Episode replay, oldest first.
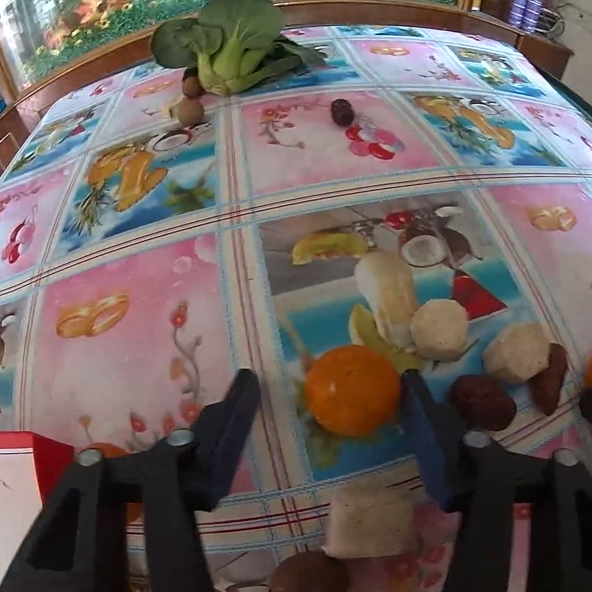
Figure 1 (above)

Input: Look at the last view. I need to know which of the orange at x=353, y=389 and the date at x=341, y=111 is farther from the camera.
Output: Seen from the camera, of the orange at x=353, y=389 and the date at x=341, y=111 the further one is the date.
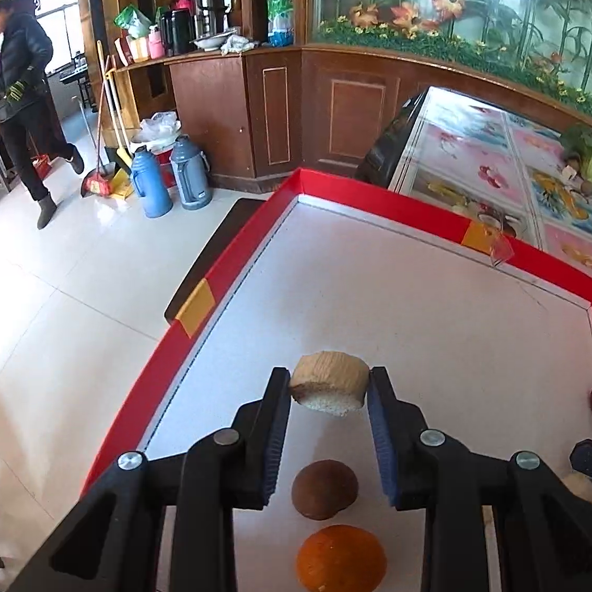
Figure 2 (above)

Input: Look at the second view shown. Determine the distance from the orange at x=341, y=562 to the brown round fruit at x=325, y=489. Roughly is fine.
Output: The orange at x=341, y=562 and the brown round fruit at x=325, y=489 are 3 cm apart.
